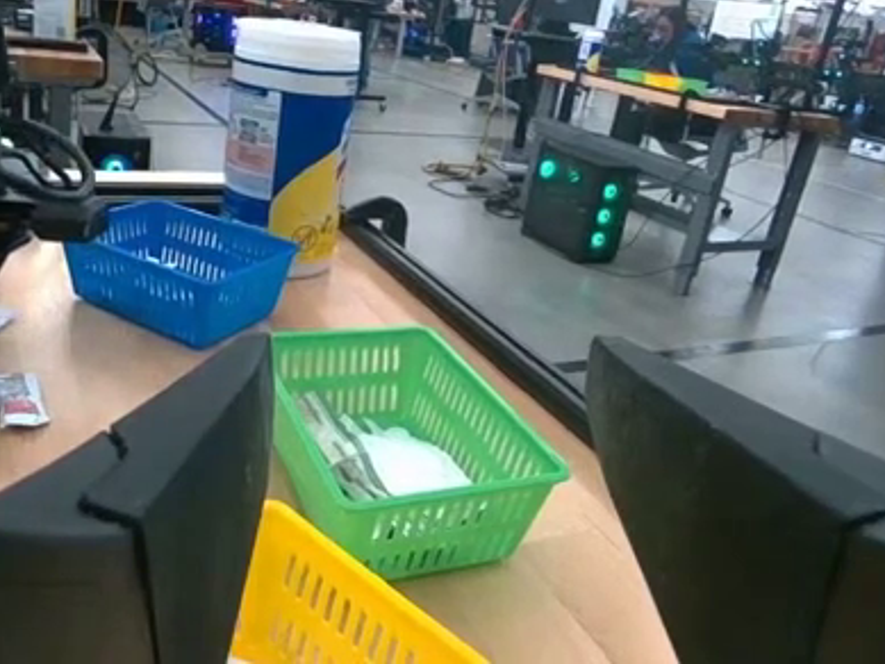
Q: in the end effector's frame, how should the end effector translate to align with the white packet near [14, 389]? Report lengths in millimeters. Answer in JSON. Use signs: + is right and down.
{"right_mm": -215, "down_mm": 176}

The gripper needs to line up with the yellow bin near [321, 615]; what side-to-side move does that take? Report lengths in millimeters. Answer in JSON. Count right as positive.
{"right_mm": -22}

Are my finger tips less than 100mm off from the green bin near [387, 376]? Answer in JSON.
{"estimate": false}

